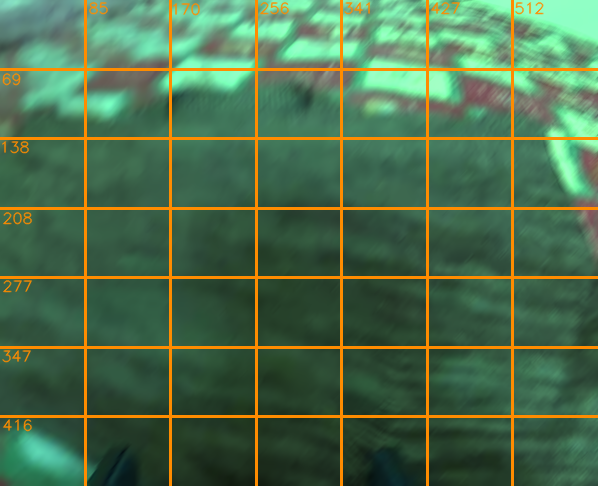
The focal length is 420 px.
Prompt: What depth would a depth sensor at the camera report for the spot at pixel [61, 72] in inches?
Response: 18.9

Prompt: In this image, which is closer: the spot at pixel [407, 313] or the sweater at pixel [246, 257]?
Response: spot at pixel [407, 313]

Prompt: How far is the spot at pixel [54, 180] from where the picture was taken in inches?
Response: 10.1

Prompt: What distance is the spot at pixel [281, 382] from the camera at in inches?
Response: 5.5

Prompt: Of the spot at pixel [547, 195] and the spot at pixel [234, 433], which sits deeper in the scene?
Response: spot at pixel [547, 195]

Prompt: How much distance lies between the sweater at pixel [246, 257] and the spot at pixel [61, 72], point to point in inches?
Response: 19.4

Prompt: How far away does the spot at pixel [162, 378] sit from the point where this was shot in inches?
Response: 5.6

